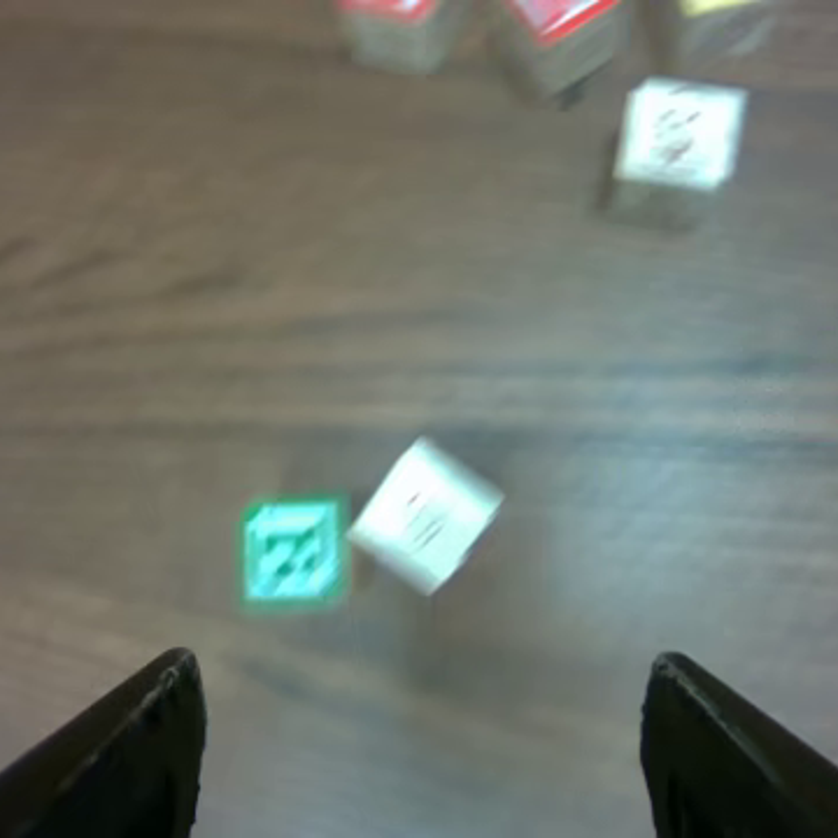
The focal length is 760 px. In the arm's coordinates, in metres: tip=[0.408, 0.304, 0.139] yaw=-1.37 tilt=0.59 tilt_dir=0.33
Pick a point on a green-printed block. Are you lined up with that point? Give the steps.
Green-printed block: at (294, 548)
Spot straight below the gripper: (460, 596)
Error right in the picture ≈ -0.047 m
Error up in the picture ≈ 0.016 m
Picture right, in the arm's axes = (cos(yaw), sin(yaw)) = (cos(-1.37), sin(-1.37)) = (0.199, -0.980)
Picture up, in the arm's axes = (-sin(yaw), cos(yaw)) = (0.980, 0.199)
Move = error right × picture right + error up × picture up = -0.047 × (0.199, -0.980) + 0.016 × (0.980, 0.199) = (0.006, 0.049) m
Target = tip + move = (0.408, 0.304) + (0.006, 0.049) = (0.414, 0.353) m
Distance to move = √(0.006² + 0.049²) = 0.049 m
Lined up (within 0.02 m)? 0.049 ≥ 0.02, so no
